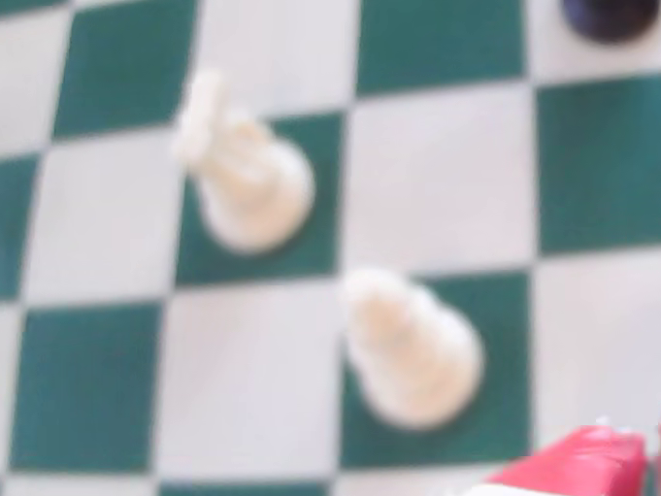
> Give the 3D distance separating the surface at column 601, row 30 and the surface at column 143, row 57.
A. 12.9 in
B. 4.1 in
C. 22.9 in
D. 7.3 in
B. 4.1 in
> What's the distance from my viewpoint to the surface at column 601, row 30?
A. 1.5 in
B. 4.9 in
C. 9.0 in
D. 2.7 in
C. 9.0 in
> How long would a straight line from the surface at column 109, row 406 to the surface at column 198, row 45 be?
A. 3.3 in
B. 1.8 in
A. 3.3 in
